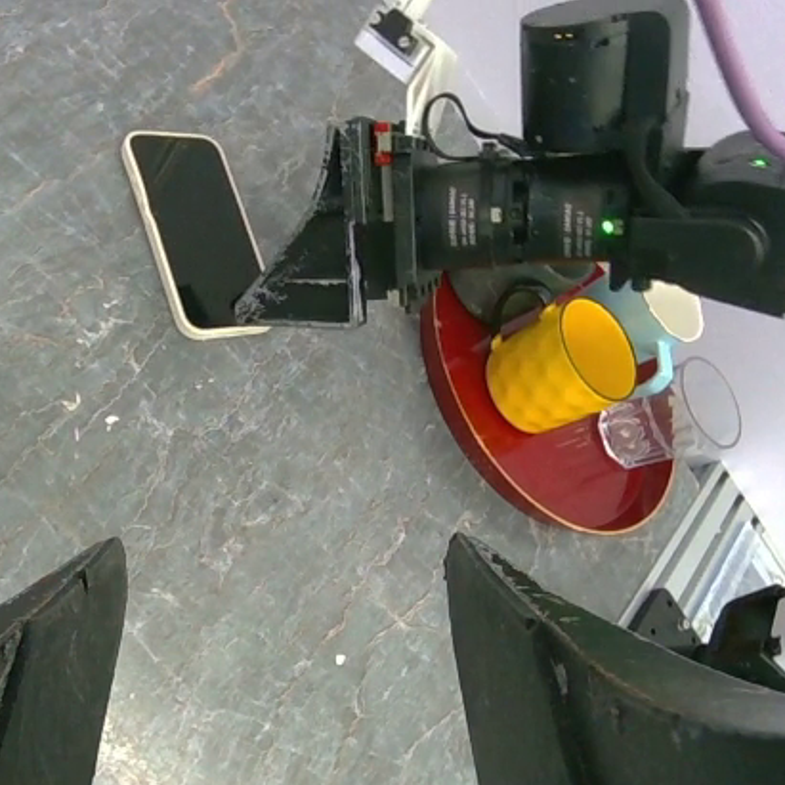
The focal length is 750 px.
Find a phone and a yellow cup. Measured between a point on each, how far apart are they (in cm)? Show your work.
Phone: pixel (195, 233), depth ≈ 50.7 cm
Yellow cup: pixel (556, 363), depth ≈ 55.2 cm
Difference across the image ≈ 27.3 cm
Depth difference = 55.2 − 50.7 = 4.5 cm
Straight-line distance = √(difference across the image² + depth difference²) = √(27.3² + 4.5²) = 27.7 cm
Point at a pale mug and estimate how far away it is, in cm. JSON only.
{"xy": [671, 308], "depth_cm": 59.4}
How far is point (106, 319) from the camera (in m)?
0.457
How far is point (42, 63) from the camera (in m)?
0.490
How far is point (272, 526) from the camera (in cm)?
47.4
